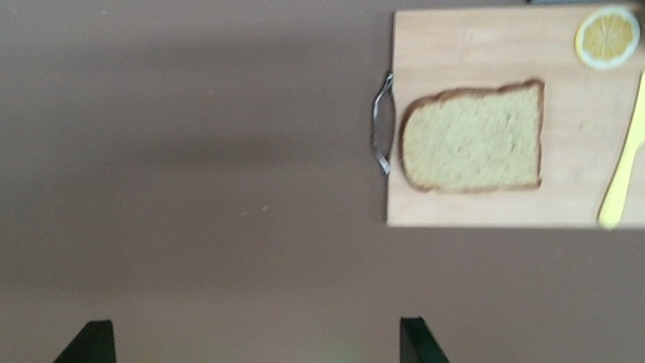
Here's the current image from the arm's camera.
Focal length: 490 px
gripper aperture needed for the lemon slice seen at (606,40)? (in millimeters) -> 60
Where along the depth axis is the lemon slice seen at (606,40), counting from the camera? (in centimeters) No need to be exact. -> 47
